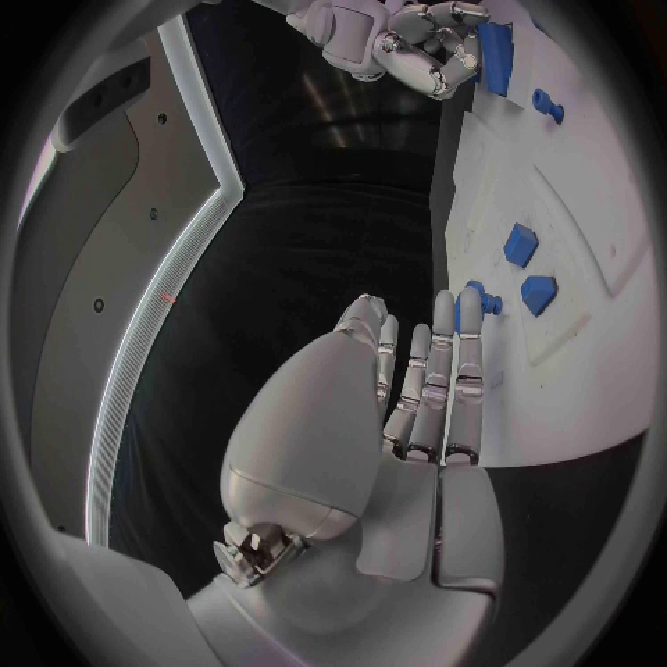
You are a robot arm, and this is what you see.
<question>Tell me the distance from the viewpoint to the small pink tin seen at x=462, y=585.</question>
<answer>I can't spot any small pink tin.</answer>
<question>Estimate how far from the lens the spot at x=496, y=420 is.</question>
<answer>111mm</answer>
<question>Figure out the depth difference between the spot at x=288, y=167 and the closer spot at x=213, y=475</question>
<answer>642mm</answer>
